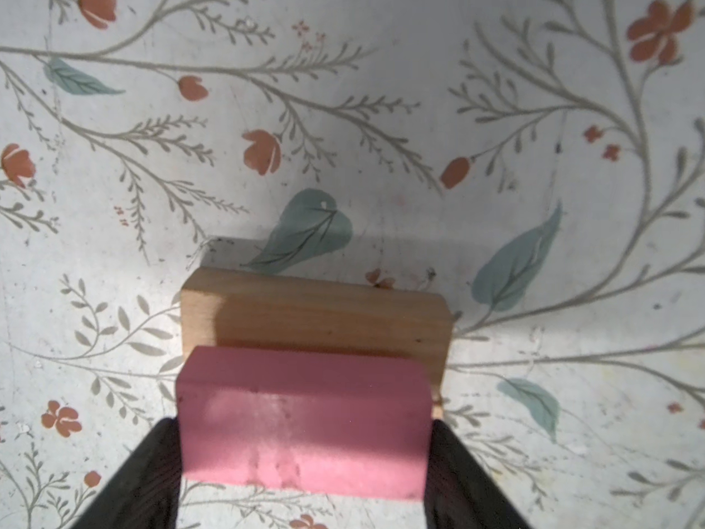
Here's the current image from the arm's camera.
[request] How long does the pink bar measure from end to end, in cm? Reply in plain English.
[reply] The actual length of the pink bar is close to 5.9cm.
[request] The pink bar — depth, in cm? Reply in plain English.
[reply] The camera is separated from the pink bar by 8.8cm.
